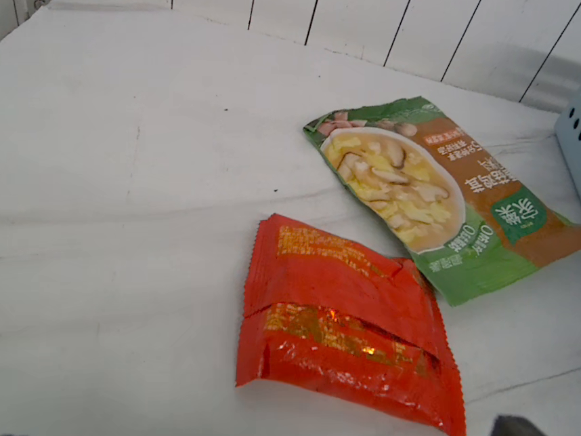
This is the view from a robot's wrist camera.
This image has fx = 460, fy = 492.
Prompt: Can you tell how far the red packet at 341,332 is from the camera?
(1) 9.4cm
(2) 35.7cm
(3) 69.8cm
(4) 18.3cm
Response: 4

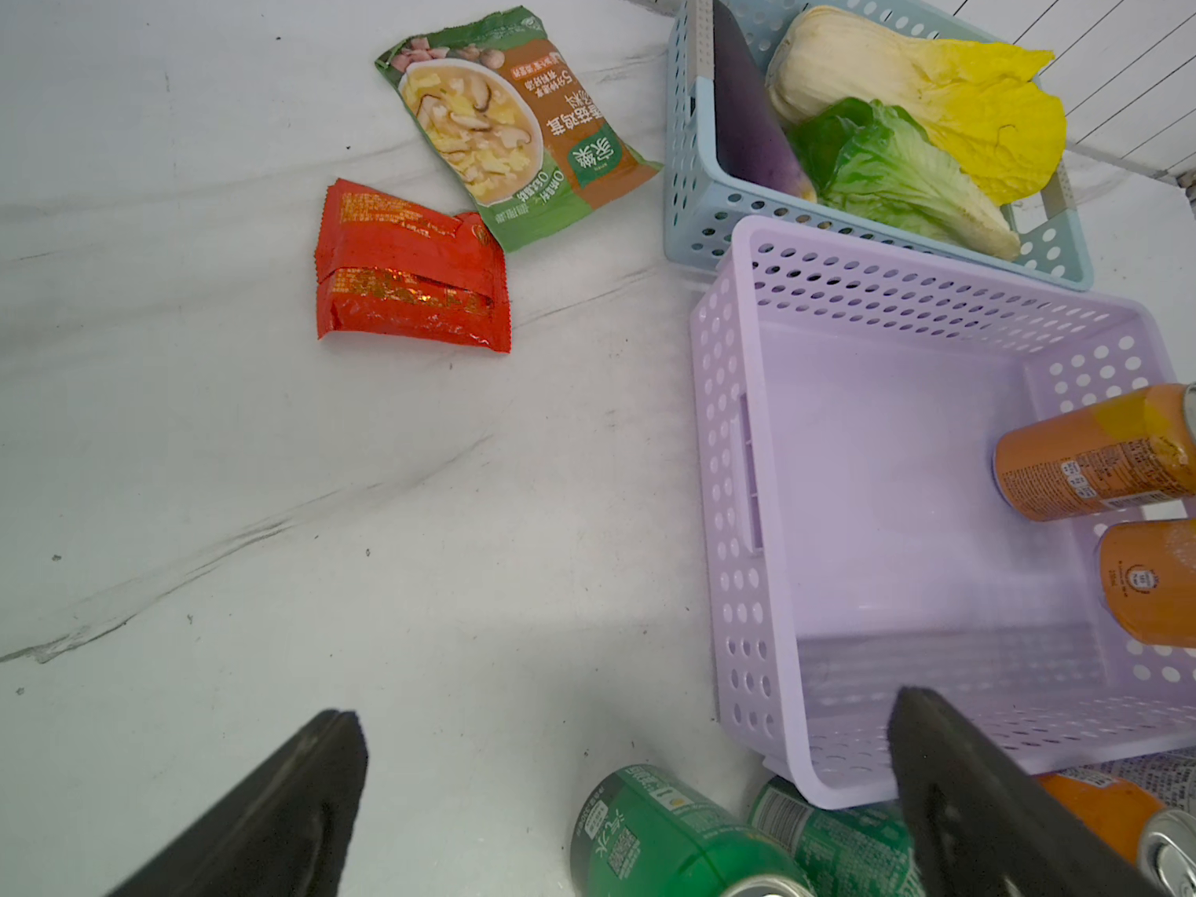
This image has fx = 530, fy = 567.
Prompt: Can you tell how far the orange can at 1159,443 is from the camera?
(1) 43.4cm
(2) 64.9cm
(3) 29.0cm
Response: 3

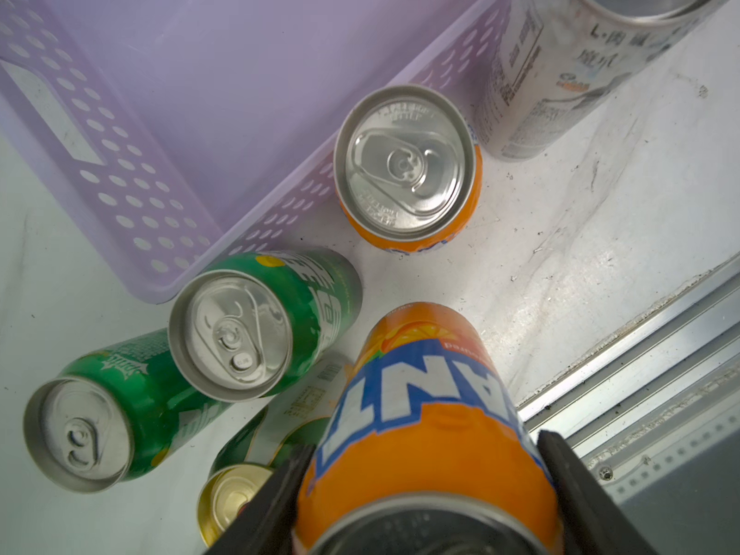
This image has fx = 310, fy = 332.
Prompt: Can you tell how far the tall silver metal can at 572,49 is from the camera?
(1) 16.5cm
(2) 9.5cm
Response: 2

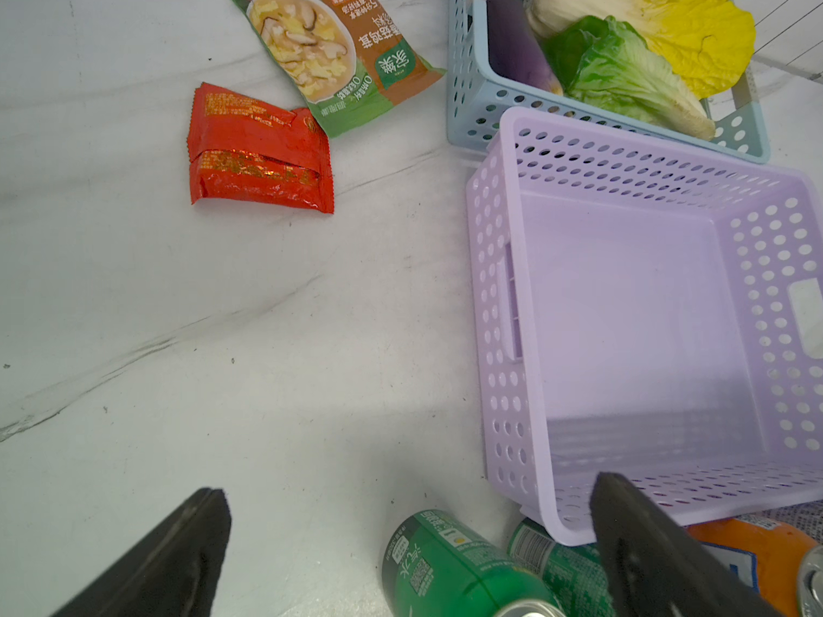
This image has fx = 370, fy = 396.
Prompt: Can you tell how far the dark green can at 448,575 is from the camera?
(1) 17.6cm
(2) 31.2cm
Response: 1

